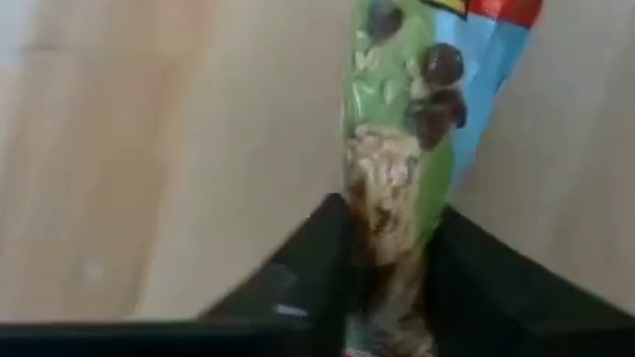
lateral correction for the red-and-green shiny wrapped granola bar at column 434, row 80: Right: 6mm.
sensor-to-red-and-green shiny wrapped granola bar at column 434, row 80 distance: 83mm.
